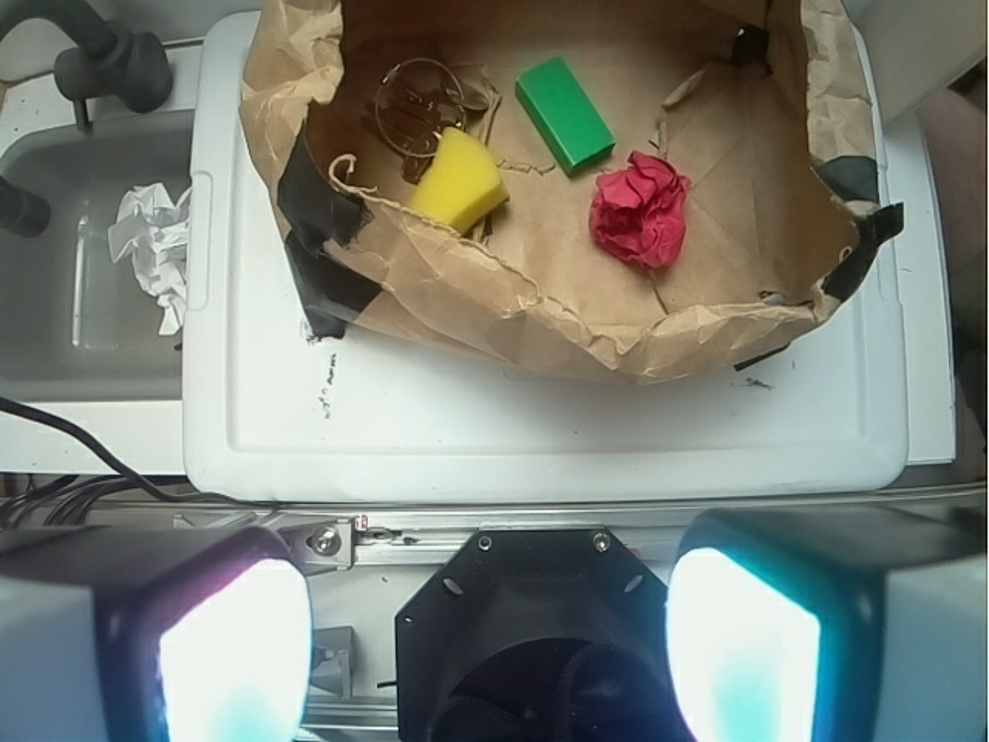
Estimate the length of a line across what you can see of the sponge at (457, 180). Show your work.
Physical size ≈ 4.1 cm
Edges: (430, 168), (502, 202)
Size in pixels = √((502 − 430)² + (202 − 168)²) = 80 px
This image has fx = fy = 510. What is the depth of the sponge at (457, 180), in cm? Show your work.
Depth = focal length × physical size ÷ size in pixels = 510 × 4.1 ÷ 80 = 26.1 cm
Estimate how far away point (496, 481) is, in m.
0.282
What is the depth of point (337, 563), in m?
0.279
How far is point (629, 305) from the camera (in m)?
0.286
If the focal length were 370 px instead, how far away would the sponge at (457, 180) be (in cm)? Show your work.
Depth = focal length × physical size ÷ size in pixels = 370 × 4.1 ÷ 80 = 19.0 cm
